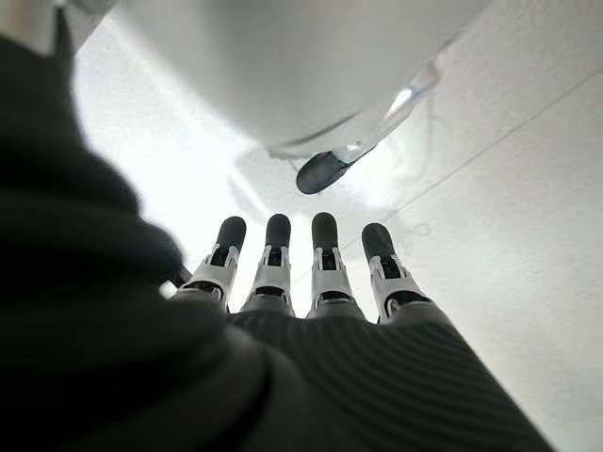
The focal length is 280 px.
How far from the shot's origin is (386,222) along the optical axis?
0.569m

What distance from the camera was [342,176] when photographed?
559 millimetres

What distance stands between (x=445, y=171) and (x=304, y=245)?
30.3 cm

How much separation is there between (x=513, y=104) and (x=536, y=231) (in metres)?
0.238

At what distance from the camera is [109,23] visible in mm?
549

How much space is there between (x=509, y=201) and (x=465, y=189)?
0.079 metres

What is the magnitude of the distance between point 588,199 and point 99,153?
38.24 inches

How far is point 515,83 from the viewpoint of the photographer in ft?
1.513

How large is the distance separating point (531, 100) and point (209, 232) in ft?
2.126

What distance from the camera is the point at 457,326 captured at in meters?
0.604

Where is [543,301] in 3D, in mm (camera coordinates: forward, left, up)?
(553, -532, -148)

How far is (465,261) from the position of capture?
0.561 m

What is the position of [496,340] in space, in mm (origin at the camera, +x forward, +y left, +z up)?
(596, -469, -241)

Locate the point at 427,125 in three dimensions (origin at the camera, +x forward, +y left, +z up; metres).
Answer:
(0.507, -0.272, 0.185)

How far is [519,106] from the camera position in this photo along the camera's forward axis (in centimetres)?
47.0

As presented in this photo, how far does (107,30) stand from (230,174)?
36.9cm

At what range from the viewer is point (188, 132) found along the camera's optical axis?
0.584 meters

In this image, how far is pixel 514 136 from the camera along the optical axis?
0.485 metres
